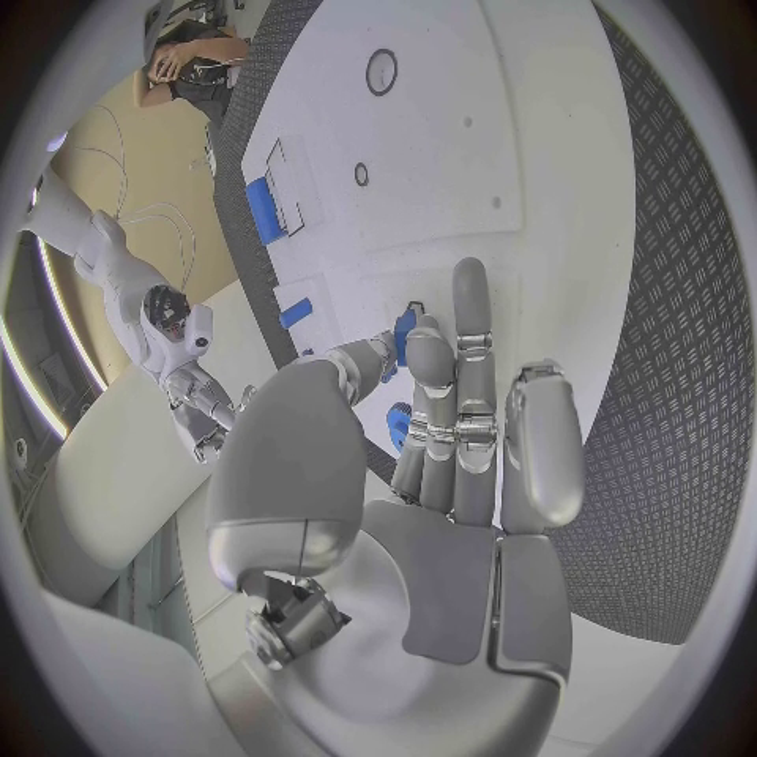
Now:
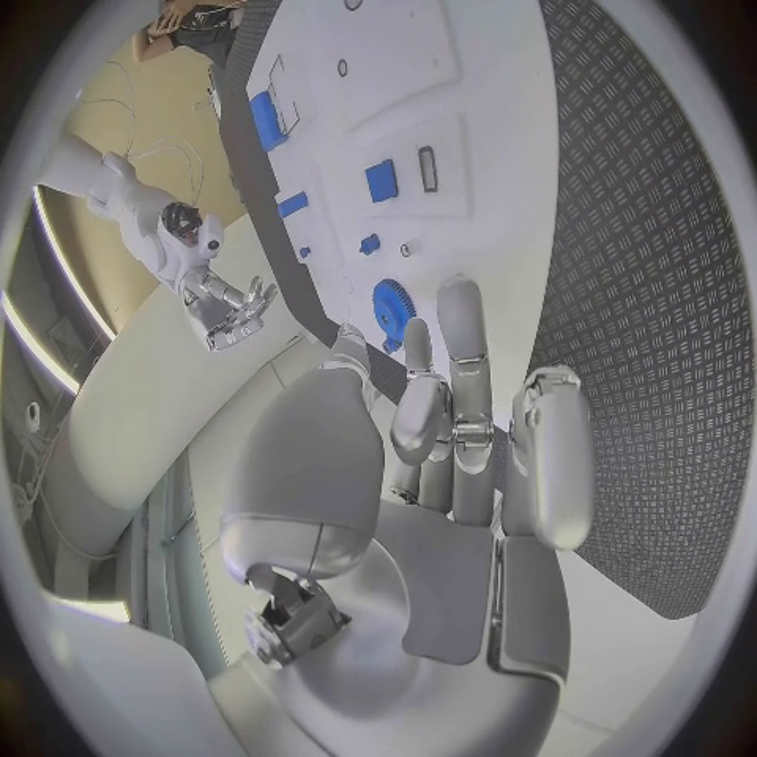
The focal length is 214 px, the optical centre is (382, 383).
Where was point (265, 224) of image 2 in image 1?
[264, 314]
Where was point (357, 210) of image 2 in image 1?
[372, 336]
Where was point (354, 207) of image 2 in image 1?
[368, 332]
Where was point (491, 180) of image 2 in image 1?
[539, 349]
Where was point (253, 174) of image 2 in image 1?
[250, 259]
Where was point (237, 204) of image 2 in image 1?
[232, 272]
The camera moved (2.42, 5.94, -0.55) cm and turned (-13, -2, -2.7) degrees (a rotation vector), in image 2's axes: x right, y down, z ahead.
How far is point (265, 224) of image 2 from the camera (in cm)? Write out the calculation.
Same point in image 1: (264, 314)
Lens distortion: too large to triangulate
Estimated depth ≈ 41.4 cm
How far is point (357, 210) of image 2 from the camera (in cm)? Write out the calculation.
Same point in image 1: (372, 336)
Lens distortion: too large to triangulate
Estimated depth ≈ 18.2 cm
